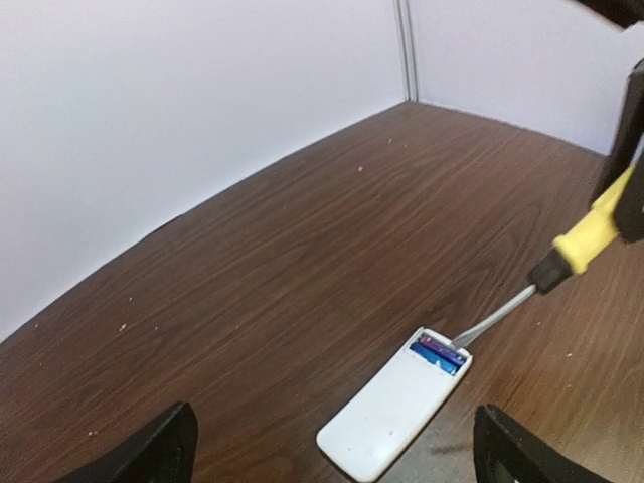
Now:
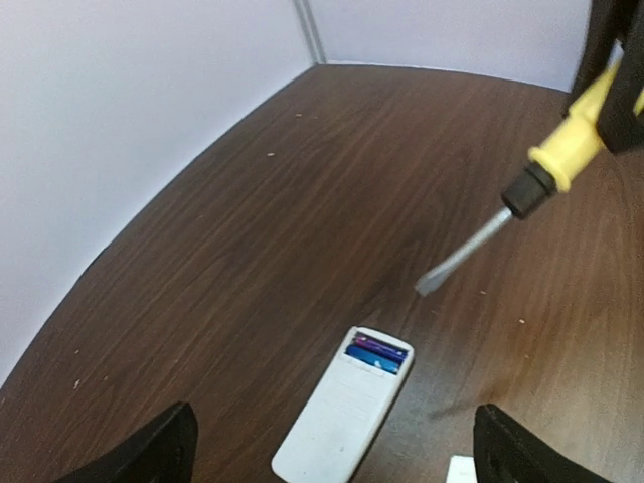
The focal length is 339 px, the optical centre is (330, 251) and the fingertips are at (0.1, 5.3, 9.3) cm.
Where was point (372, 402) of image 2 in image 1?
[427, 395]
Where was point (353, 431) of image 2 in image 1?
[405, 418]
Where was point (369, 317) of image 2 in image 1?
[434, 324]
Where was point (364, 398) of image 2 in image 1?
[420, 391]
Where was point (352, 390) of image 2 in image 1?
[411, 381]
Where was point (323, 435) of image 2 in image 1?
[376, 416]
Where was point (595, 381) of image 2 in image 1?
[625, 422]
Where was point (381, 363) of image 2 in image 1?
[441, 364]
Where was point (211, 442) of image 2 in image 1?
[256, 407]
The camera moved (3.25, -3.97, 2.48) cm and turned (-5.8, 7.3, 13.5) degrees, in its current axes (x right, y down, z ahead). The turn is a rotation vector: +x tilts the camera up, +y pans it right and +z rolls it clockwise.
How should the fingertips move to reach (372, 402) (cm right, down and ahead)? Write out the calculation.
In image 1: (427, 395)
Lens distortion: noticeable, but triangulation still works here
With the camera's turn undone = (427, 395) rotated by (5.8, -7.3, -13.5) degrees = (404, 333)
Disparity in y = 333 - 402 = -69 px
Pixels from centre = 333 - 251 = 82 px
Depth = (focal length * move down - pixels from centre * move ahead) / disparity = (339 * (-3.97) - 82 * 2.48) / (-69) = (-1345.83 - 203.36) / (-69) = -1549.19 / (-69) = 22.5 cm
Right of the camera: about 3.0 cm
Down from the camera: about 10.8 cm
From the fingertips = (right, down, depth) - fingertips = (3.0, 10.8, 22.5) - (0.1, 5.3, 9.3) = (2.9, 5.5, 13.2) cm
Between the fingers? no
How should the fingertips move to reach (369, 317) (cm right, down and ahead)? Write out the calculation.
In image 1: (434, 324)
Lens distortion: small
With the camera's turn undone = (434, 324) rotated by (5.8, -7.3, -13.5) degrees = (397, 267)
Disparity in y = 267 - 317 = -50 px
Pixels from centre = 267 - 251 = 16 px
Depth = (focal length * move down - pixels from centre * move ahead) / disparity = (339 * (-3.97) - 16 * 2.48) / (-50) = (-1345.83 - 39.68) / (-50) = -1385.51 / (-50) = 27.7 cm
Right of the camera = (x - centre x) * depth / focal length = (369 - 330) * 27.7 / 339 = 3.2 cm
Down from the camera = (y - centre y) * depth / focal length = (317 - 251) * 27.7 / 339 = 5.4 cm
From the fingertips = (right, down, depth) - fingertips = (3.2, 5.4, 27.7) - (0.1, 5.3, 9.3) = (3.1, 0.1, 18.4) cm
Between the fingers? no
